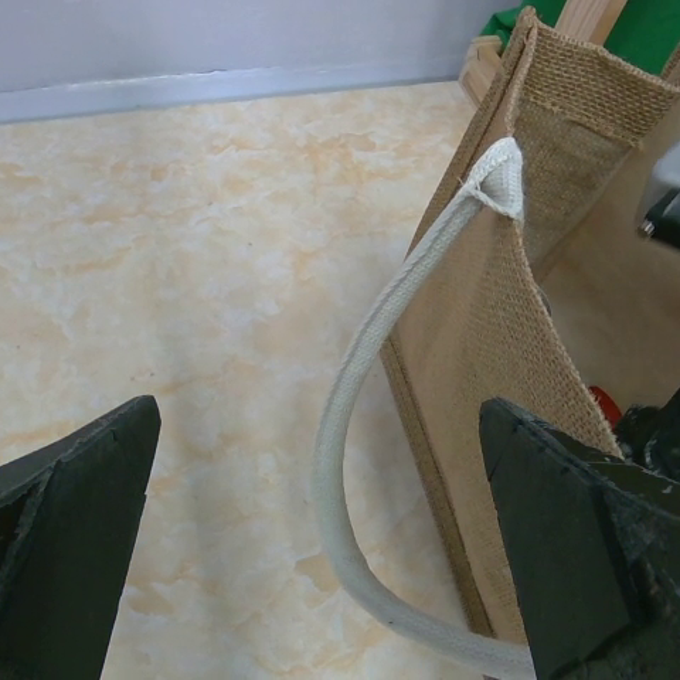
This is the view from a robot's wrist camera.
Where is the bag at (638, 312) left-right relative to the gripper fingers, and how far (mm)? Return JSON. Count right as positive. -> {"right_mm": 208}
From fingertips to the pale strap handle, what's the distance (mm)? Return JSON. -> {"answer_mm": 99}
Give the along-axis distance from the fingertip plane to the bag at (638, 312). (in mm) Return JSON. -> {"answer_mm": 166}
